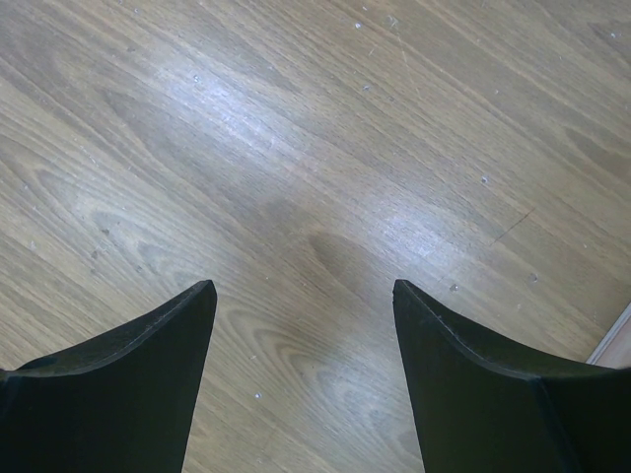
Could you estimate how far the spot at pixel [462, 293] is from the camera?
roughly 23.7 centimeters

Which one is more distant from the lens: the spot at pixel [302, 187] or the spot at pixel [83, 394]?
the spot at pixel [302, 187]

Let me know the depth of the spot at pixel [592, 150].
roughly 23.1 centimeters

what is distance between the spot at pixel [221, 331] and the spot at pixel [549, 286]
roughly 20.5 centimeters

The spot at pixel [549, 286]: less than 36 centimeters from camera? Write 1 for yes and 0 for no.
1

Distance of the spot at pixel [498, 225] from the lens?
roughly 23.4 centimeters

I'd like the distance from the camera to the spot at pixel [221, 331].
roughly 24.3 centimeters

